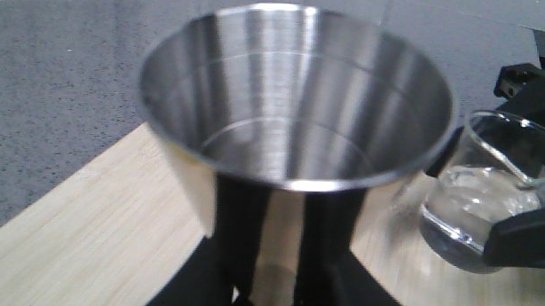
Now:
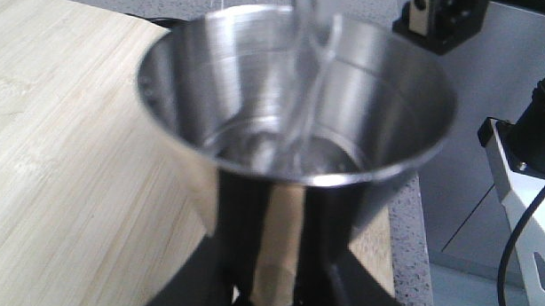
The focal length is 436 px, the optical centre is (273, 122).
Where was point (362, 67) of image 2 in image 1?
moved
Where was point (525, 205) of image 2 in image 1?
out of view
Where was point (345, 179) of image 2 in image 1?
moved
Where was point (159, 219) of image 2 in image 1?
hidden
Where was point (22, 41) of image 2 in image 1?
hidden
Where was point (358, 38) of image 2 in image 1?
moved
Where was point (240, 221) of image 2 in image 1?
on the gripper
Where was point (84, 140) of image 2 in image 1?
hidden
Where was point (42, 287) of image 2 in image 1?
out of view
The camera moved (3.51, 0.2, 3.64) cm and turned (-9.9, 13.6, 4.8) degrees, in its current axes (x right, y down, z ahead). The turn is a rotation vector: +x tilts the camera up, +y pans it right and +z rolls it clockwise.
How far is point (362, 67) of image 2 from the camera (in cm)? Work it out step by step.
Match in image 1: it moved, so can't triangulate
Estimated depth ≈ 10.9 cm
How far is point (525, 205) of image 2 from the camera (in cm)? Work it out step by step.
Match in image 1: out of view, so can't triangulate
Estimated depth ≈ 42.9 cm
